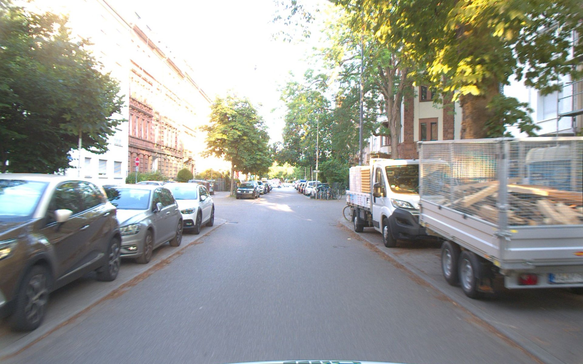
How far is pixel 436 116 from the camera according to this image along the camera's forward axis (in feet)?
159

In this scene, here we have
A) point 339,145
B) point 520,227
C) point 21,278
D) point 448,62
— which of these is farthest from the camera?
point 339,145

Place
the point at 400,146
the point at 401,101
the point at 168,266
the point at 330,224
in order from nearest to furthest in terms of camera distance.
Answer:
the point at 168,266 < the point at 330,224 < the point at 401,101 < the point at 400,146

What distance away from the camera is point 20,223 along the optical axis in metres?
5.11

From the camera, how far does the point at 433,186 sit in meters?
8.29

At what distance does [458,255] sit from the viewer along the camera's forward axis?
7354mm

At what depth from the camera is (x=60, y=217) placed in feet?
18.4

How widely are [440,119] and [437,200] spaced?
4215cm

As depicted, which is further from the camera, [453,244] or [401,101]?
[401,101]

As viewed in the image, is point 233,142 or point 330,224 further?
point 233,142

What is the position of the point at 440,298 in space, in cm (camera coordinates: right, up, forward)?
(198, -156, 674)

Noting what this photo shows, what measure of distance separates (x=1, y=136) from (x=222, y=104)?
34230mm

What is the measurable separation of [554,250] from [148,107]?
5089cm

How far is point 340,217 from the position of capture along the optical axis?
22.9 meters

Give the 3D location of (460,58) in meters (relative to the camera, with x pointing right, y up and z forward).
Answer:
(3.26, 2.28, 9.72)

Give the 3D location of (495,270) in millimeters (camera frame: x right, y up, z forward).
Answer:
(2554, -1116, 6284)

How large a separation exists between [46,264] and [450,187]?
5.65 meters

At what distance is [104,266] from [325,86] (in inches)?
1414

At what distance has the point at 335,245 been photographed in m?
12.6

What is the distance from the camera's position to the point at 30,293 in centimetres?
492

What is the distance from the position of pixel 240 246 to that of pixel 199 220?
3.22 metres

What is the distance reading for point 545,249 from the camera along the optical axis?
5.61 m

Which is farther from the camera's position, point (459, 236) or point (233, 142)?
point (233, 142)
